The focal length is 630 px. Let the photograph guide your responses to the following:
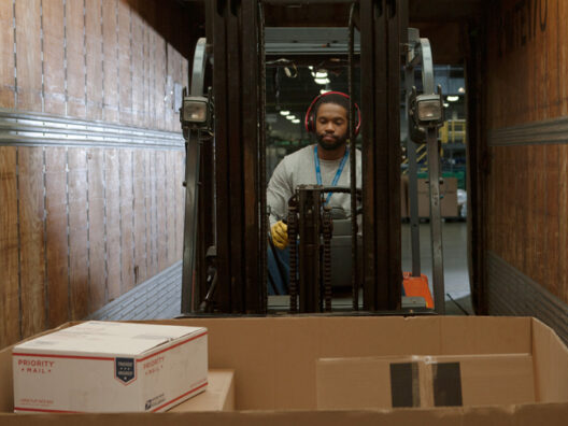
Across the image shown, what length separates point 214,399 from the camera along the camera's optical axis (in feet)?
5.79

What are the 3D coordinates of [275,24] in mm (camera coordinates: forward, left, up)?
(7157, 91, 2141)

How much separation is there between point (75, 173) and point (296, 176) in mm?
1427

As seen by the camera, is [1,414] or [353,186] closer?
[1,414]

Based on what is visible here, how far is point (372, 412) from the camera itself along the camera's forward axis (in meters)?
1.06

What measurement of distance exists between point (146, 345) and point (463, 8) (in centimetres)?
604

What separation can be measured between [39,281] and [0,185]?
0.67m

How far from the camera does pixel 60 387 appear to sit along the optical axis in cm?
159

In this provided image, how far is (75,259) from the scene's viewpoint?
3.95 m

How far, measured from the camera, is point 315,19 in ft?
22.8

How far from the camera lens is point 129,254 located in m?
5.10

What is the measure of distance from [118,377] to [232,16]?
7.35ft

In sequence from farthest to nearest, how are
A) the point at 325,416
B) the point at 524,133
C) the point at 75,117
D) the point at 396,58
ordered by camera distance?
the point at 524,133 > the point at 75,117 > the point at 396,58 > the point at 325,416

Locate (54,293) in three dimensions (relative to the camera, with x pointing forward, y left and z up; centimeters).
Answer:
(363, 131, -46)

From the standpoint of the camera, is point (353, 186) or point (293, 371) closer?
point (293, 371)

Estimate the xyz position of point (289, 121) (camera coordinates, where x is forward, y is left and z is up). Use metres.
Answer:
(28.02, -0.27, 4.09)

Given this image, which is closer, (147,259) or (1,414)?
(1,414)

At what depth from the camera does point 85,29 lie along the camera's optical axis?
163 inches

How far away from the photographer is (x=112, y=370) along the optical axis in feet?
5.07

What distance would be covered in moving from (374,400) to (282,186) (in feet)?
9.25

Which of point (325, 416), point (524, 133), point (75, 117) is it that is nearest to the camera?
point (325, 416)

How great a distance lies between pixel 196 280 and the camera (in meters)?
3.79

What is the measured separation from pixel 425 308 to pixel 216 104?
1536 mm
